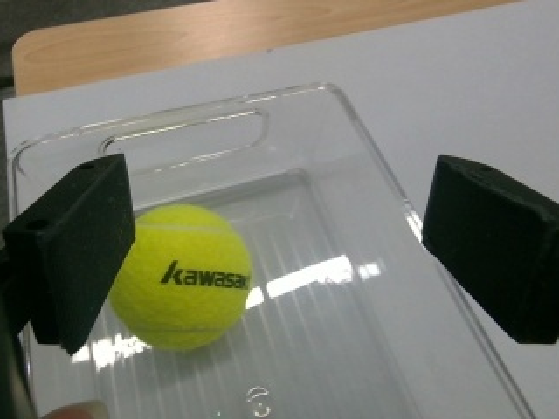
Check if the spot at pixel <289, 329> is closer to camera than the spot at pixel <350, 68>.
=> Yes.
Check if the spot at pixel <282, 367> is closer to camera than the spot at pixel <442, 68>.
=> Yes.
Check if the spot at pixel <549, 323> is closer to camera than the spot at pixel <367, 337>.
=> Yes.
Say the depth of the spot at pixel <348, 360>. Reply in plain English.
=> Its depth is about 19.8 cm.
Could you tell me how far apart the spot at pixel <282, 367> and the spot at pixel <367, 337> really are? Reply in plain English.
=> My estimate is 4.9 cm.
